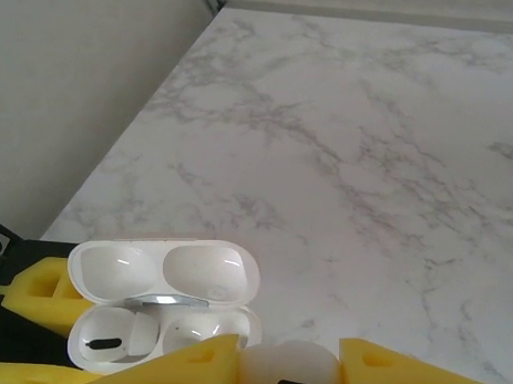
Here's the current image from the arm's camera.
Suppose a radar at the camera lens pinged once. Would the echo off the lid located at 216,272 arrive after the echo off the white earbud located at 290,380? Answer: yes
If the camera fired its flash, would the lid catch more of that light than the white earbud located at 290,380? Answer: no
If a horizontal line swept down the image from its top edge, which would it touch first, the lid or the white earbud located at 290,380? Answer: the lid
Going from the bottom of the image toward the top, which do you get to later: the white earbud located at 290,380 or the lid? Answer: the lid
